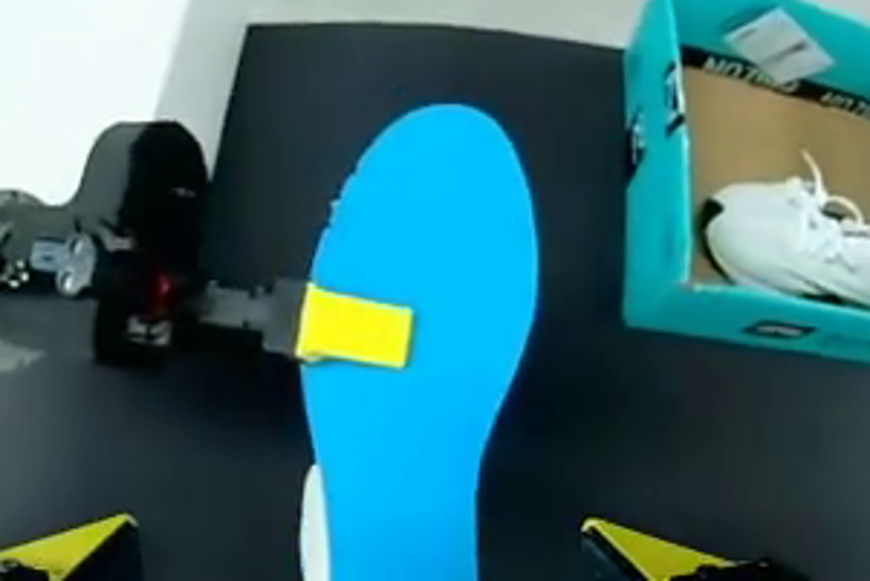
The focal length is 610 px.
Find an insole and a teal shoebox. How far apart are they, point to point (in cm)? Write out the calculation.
Insole: at (432, 232), depth ≈ 23.6 cm
Teal shoebox: at (784, 73), depth ≈ 48.4 cm
Gap in the image plane ≈ 46.2 cm
Depth gap = 48.4 - 23.6 = 24.8 cm
Total distance = sqrt(gap in the image plane^2 + depth gap^2) = sqrt(46.2^2 + 24.8^2) = 52.4 cm
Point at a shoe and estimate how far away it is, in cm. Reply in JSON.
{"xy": [784, 238], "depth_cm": 42.9}
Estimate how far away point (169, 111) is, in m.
0.474
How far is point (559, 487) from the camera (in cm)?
49.3
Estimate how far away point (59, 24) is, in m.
0.495
